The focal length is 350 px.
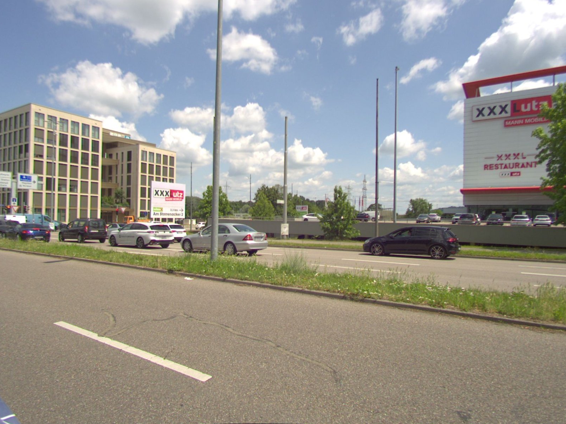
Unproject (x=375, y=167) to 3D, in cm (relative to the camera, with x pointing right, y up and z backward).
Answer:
(639, 301, -2506)

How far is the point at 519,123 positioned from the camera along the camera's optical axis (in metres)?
70.0

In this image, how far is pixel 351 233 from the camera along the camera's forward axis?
27.1 meters

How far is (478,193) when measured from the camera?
73.5m

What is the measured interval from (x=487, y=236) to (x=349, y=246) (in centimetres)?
1214

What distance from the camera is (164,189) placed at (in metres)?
41.6

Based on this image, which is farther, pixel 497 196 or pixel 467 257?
pixel 497 196

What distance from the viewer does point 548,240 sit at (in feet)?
80.9

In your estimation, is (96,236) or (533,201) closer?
(96,236)

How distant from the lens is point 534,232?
25.0 metres

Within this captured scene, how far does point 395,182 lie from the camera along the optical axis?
30.1 metres

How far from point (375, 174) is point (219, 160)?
1772 centimetres

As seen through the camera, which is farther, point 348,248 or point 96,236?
point 96,236

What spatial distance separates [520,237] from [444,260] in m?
14.1

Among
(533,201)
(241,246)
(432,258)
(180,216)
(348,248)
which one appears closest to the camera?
(241,246)

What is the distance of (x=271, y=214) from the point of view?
6810cm

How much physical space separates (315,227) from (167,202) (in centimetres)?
1926

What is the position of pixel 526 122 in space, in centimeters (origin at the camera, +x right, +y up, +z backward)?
(4537, 1634, -6943)

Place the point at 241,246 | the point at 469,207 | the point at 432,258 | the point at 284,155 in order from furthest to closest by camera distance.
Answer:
the point at 469,207 > the point at 284,155 > the point at 432,258 > the point at 241,246

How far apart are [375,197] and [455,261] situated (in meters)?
10.4

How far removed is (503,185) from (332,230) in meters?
58.4

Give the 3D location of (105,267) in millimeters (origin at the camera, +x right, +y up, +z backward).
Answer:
(-5145, -1559, -9906)

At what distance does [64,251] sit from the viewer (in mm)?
12891
